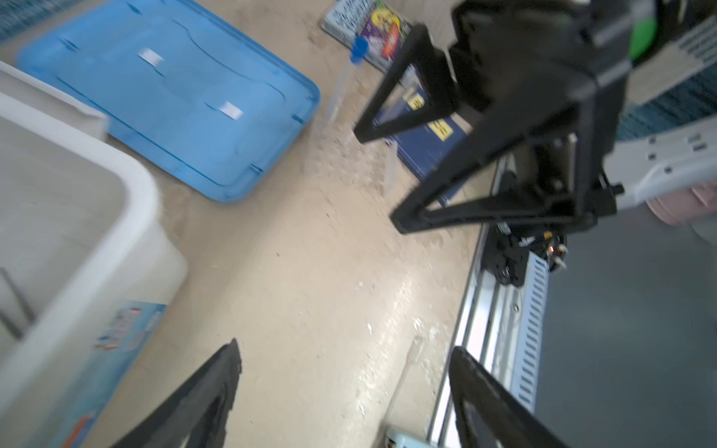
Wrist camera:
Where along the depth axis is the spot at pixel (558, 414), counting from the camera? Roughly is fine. approximately 13 inches
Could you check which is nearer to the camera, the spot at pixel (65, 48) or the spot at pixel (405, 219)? the spot at pixel (405, 219)
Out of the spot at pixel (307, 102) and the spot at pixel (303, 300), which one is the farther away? the spot at pixel (307, 102)
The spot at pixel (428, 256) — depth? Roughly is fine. approximately 15 inches
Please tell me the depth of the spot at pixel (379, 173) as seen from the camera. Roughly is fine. approximately 16 inches
